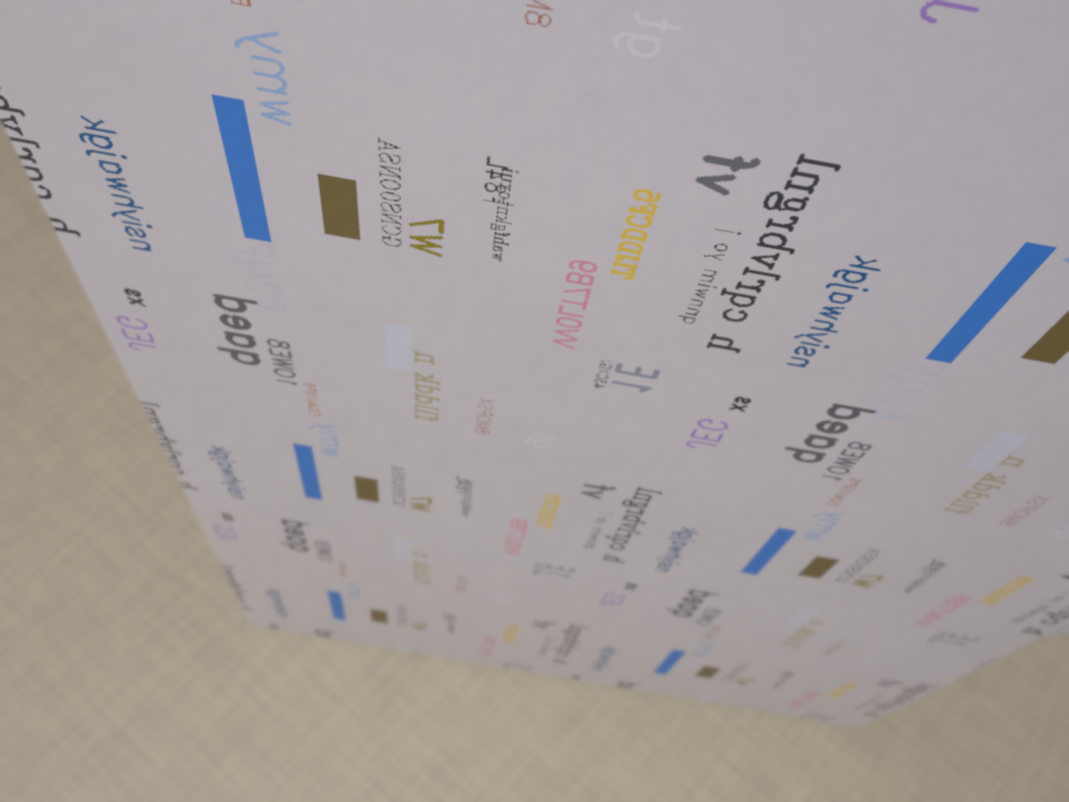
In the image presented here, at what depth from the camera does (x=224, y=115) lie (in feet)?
0.412

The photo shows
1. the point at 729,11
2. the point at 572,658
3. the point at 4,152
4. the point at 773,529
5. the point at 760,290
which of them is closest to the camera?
the point at 729,11

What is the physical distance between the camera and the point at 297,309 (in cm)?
16.2

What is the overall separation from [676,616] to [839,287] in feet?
0.480

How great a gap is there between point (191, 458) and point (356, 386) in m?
0.058

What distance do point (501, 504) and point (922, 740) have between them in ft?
0.652

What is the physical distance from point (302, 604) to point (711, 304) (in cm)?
19.8

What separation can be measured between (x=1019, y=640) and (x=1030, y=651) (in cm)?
12.9

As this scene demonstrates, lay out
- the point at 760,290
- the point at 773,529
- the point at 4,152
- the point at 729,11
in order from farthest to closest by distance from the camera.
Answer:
the point at 4,152 → the point at 773,529 → the point at 760,290 → the point at 729,11

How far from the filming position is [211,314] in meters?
0.167

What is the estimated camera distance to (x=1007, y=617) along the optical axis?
0.771ft

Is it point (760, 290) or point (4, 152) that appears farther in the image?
point (4, 152)

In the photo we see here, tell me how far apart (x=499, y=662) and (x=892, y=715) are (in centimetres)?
12.7

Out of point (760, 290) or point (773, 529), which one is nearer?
point (760, 290)

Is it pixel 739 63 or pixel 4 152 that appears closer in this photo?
pixel 739 63

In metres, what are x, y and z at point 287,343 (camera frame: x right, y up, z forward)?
(-0.039, 0.009, 0.172)

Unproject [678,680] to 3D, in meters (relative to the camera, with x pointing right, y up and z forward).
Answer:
(0.043, -0.083, 0.322)

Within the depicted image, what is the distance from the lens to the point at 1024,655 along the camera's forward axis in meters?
0.359

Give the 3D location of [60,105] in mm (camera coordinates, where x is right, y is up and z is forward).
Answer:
(-56, 35, 128)

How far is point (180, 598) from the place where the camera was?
0.339m

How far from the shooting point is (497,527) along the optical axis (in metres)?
0.231

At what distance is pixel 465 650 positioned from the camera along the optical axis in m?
0.326

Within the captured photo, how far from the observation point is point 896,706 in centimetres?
31.2
